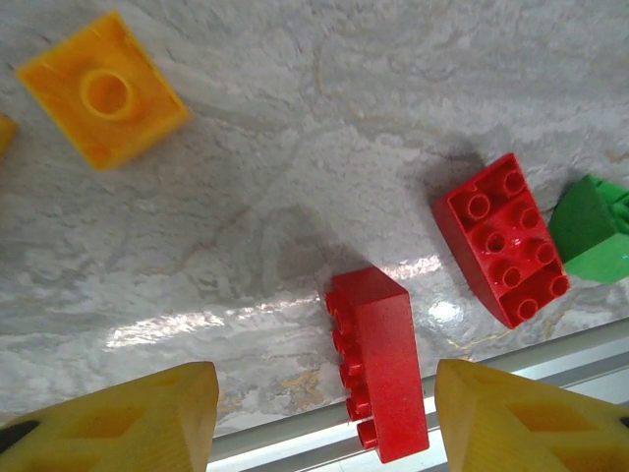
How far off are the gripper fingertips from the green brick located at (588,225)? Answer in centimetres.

13.1 cm.

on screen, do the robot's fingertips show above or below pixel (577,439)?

Above.

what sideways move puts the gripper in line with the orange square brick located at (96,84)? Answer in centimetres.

6.4 cm left.

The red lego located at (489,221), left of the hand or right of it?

Right.

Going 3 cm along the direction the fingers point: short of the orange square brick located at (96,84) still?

Yes.

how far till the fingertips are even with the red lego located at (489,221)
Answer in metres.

0.064 m.

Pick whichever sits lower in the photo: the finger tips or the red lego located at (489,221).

The finger tips.

